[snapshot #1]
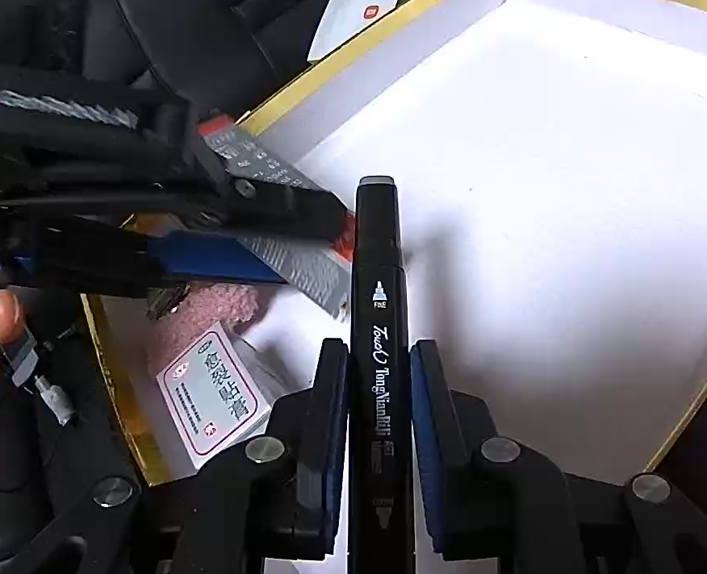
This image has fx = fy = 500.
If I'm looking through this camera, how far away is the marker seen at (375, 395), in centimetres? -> ~11.2cm
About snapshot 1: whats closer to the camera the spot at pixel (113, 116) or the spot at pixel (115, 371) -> the spot at pixel (113, 116)
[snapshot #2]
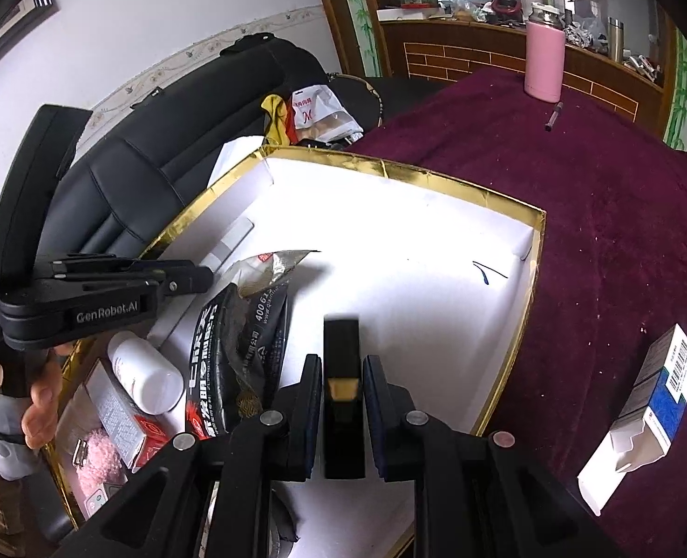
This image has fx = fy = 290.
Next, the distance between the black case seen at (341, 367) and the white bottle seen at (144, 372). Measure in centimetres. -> ~11.1cm
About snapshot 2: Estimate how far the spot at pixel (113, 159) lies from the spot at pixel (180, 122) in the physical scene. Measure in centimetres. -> ~26.6cm
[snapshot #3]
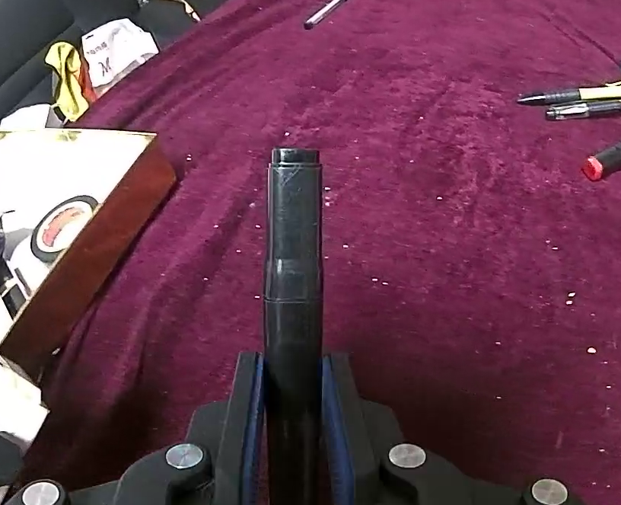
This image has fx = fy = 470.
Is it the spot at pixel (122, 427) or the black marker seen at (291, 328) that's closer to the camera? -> the black marker seen at (291, 328)
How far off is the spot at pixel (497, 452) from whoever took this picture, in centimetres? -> ~17.7cm
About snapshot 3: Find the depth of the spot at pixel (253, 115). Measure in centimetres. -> ~37.1cm
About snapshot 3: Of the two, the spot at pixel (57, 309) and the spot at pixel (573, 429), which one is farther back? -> the spot at pixel (57, 309)
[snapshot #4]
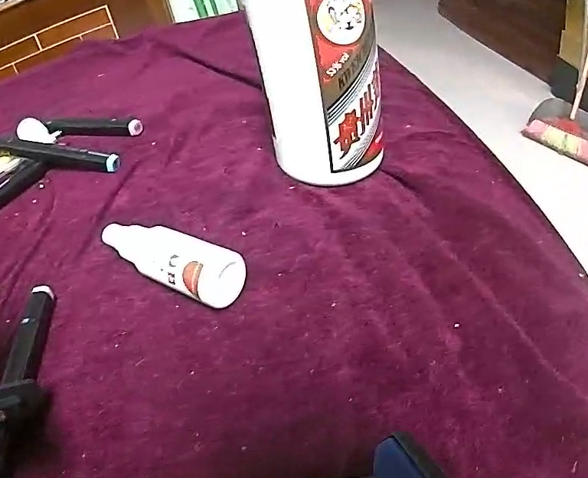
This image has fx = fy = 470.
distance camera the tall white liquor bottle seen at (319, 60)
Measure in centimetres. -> ~25.3cm
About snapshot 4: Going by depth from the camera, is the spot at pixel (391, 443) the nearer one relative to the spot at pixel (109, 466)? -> yep
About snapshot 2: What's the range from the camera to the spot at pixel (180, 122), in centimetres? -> ~75.4cm
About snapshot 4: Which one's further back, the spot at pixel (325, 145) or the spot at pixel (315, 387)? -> the spot at pixel (325, 145)
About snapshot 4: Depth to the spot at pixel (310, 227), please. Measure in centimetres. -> ~28.6cm
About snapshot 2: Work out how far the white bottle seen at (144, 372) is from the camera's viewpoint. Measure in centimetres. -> ~12.5cm
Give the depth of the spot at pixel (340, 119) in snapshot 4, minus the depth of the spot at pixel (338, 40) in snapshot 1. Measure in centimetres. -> -59.8cm
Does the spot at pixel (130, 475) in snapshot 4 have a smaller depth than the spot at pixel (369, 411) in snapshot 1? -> nope
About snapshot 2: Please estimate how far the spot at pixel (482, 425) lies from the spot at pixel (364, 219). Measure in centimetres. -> ~15.3cm
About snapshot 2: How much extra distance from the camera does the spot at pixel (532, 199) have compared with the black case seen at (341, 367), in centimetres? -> ~8.2cm
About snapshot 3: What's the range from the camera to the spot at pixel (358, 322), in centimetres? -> ~23.4cm
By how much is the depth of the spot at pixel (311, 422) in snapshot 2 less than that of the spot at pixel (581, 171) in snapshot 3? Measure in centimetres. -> 18.9cm
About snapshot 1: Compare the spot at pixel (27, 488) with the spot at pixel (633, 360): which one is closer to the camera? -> the spot at pixel (633, 360)
